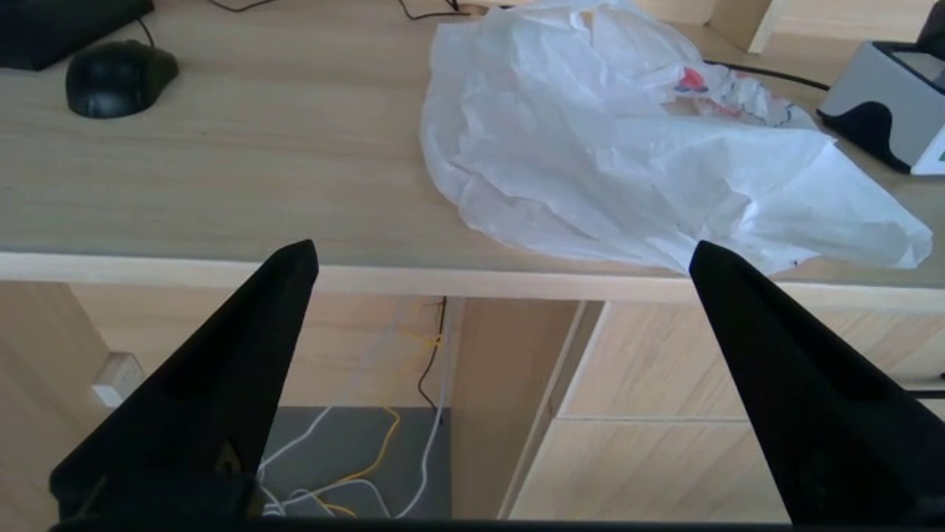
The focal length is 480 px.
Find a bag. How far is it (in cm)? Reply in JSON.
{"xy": [635, 133], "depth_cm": 21.1}
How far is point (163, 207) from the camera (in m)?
0.287
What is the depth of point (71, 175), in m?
0.299
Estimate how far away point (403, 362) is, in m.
1.122
